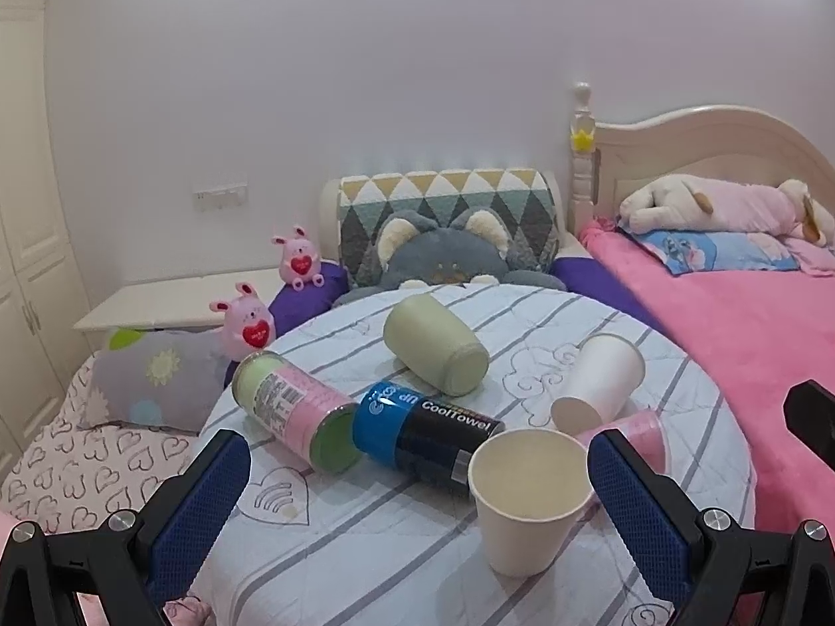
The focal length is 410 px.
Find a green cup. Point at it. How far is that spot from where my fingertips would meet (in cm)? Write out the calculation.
Where the fingertips would meet: at (415, 421), depth ≈ 13.1 cm
Green cup: at (436, 343), depth ≈ 39.7 cm
Ahead = object depth - fingertip depth = 39.7 - 13.1 = 26.6 cm
Right of the fingertips ≈ 2.0 cm
Down from the fingertips ≈ -0.7 cm
Total distance = √(ahead² + right² + down²) = √(26.6² + 2.0² + (-0.7)²) = 26.7 cm
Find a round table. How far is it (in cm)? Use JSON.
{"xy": [398, 595], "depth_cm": 21.9}
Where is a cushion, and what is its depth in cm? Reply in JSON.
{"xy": [444, 217], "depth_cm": 116.1}
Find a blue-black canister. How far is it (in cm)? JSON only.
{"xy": [425, 440], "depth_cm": 28.5}
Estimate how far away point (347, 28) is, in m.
1.07
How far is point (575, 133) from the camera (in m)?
1.16
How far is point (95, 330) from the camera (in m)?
1.19
